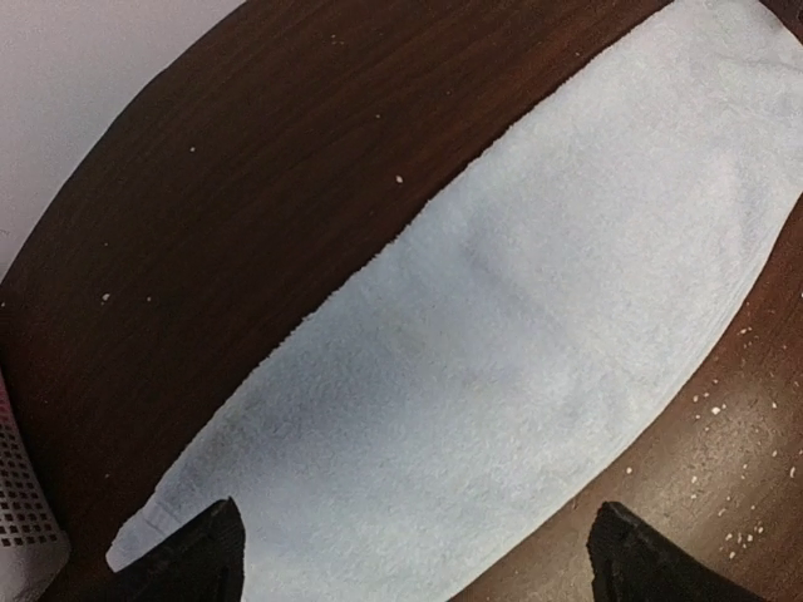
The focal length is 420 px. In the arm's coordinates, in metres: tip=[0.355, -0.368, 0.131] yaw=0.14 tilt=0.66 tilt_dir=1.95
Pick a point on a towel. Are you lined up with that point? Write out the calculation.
Towel: pixel (503, 350)
Spot straight below the gripper: (457, 466)
Offset right in the image ~ 0.024 m
Offset up in the image ~ 0.059 m
Image right, in the arm's axes = (cos(yaw), sin(yaw)) = (cos(0.14), sin(0.14)) = (0.990, 0.140)
Image up, in the arm's axes = (-sin(yaw), cos(yaw)) = (-0.140, 0.990)
Move = offset right * image right + offset up * image up = 0.024 * (0.990, 0.140) + 0.059 * (-0.140, 0.990) = (0.015, 0.062) m
Goal = tip + move = (0.355, -0.368) + (0.015, 0.062) = (0.370, -0.306) m
Length of the move = sqrt(0.015**2 + 0.062**2) = 0.064 m
Lined up (within 0.02 m)? 0.064 >= 0.02, so no
